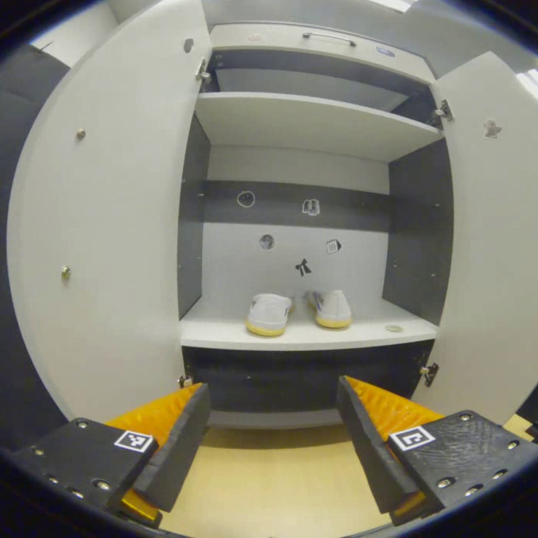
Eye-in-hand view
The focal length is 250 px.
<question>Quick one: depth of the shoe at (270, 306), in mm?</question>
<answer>Approximately 419 millimetres.</answer>
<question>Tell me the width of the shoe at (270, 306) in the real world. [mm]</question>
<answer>Approximately 66 millimetres.</answer>
